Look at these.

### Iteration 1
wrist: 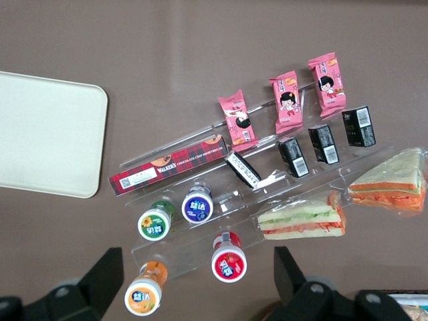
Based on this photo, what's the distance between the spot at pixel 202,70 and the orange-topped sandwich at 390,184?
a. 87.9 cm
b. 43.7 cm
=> b.
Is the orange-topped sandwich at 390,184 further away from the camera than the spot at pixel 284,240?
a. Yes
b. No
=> b.

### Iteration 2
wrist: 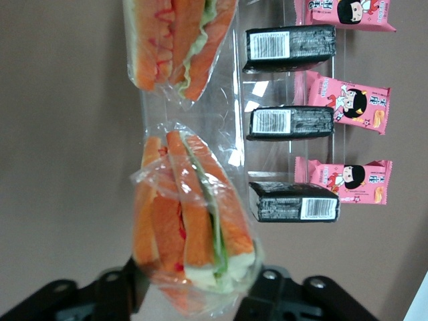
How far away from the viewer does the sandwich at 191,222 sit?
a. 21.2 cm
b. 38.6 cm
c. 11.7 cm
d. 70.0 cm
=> c.

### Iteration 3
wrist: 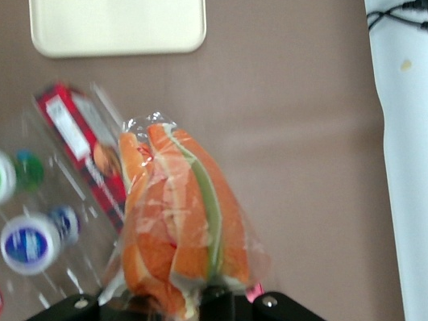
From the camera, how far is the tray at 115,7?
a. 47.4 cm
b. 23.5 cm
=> a.
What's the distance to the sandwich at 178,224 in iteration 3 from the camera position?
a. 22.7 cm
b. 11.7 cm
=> b.

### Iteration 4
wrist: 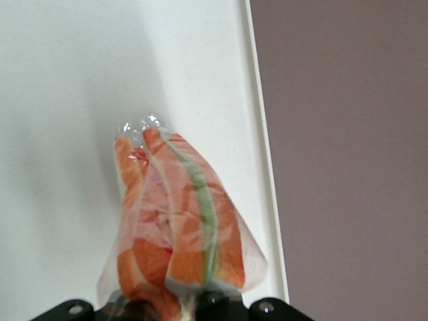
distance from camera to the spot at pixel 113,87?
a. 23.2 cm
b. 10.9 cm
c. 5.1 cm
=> a.
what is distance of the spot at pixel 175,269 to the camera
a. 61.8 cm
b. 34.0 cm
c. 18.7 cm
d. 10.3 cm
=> d.
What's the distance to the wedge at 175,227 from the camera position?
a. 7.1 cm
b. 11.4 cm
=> b.
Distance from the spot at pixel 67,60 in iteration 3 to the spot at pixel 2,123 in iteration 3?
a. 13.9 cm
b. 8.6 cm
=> a.
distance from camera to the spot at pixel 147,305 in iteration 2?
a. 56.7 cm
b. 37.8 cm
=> b.
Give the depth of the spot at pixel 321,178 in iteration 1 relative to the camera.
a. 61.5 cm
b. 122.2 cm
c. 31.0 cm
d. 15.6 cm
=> a.
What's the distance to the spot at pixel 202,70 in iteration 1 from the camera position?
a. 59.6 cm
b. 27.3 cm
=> a.
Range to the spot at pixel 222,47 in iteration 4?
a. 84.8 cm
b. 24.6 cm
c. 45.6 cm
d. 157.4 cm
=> b.
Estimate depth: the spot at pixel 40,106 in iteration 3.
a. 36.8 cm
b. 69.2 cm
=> a.
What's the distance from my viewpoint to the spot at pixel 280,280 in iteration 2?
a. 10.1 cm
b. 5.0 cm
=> a.
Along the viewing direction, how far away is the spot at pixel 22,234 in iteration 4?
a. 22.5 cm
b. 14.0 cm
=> a.
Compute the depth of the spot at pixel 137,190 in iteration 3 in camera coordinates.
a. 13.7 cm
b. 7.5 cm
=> a.
